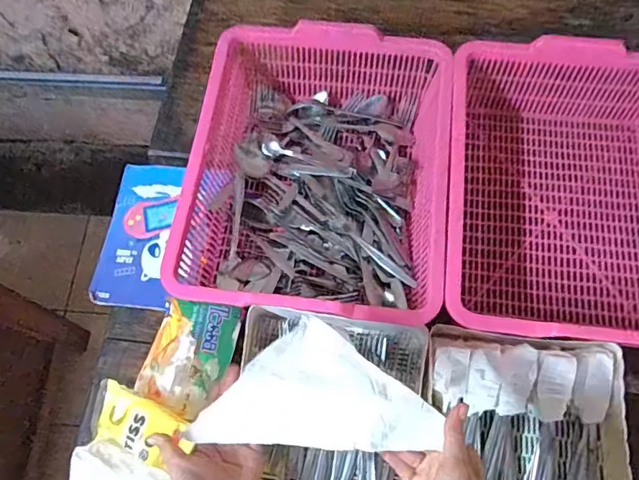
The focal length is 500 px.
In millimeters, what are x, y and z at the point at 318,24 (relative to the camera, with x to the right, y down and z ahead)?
(-2, -282, 686)

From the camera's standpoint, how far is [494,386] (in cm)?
55.2

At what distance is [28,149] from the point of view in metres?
1.610

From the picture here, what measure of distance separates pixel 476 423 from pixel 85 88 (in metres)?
1.416

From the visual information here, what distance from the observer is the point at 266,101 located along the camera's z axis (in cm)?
75.5

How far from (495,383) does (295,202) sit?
33.5 cm

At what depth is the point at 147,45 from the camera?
134.2 centimetres

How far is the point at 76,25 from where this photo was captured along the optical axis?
52.09 inches

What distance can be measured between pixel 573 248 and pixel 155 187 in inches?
22.75

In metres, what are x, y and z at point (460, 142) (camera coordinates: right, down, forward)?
(0.169, -0.115, 0.615)

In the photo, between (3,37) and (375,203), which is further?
(3,37)

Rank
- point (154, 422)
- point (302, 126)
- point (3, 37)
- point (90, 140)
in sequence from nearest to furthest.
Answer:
point (154, 422) < point (302, 126) < point (3, 37) < point (90, 140)

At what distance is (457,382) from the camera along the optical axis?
55.8 centimetres

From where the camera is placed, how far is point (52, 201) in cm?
165.4

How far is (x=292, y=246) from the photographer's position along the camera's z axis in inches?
25.28

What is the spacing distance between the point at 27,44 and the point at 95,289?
105.9 centimetres

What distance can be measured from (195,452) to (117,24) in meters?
1.207

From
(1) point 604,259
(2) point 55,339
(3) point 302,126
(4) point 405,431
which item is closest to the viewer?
(4) point 405,431

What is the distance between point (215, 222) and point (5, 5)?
1.034 m

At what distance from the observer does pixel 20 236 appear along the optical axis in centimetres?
148.8

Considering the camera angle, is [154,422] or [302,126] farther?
[302,126]

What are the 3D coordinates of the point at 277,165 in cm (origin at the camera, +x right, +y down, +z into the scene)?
(-5.8, -10.1, 70.8)

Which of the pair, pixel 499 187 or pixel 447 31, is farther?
pixel 447 31
